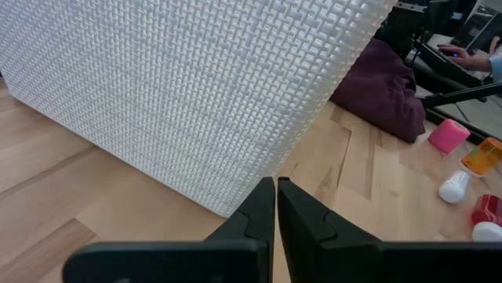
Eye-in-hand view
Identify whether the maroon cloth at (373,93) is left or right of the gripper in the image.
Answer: Right.
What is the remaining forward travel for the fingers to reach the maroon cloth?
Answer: 36.7 cm.
